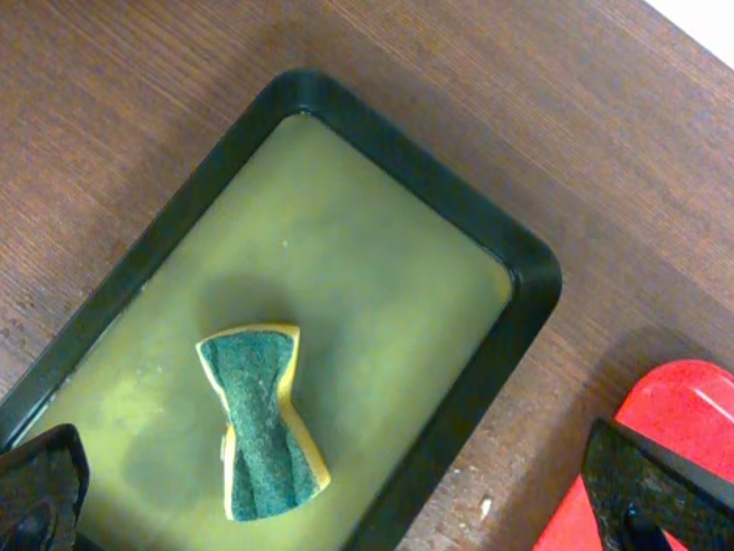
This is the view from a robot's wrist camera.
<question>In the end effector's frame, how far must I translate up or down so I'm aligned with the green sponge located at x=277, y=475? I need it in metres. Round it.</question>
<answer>0.13 metres down.</answer>
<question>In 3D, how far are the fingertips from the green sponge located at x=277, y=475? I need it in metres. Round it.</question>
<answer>0.17 metres.</answer>
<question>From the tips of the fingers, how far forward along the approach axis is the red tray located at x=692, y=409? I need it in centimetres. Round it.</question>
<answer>17 centimetres.</answer>
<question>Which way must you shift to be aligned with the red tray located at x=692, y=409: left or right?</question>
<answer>Right.</answer>
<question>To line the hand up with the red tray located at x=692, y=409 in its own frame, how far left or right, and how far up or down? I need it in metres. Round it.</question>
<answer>0.22 metres right, 0.14 metres down.</answer>
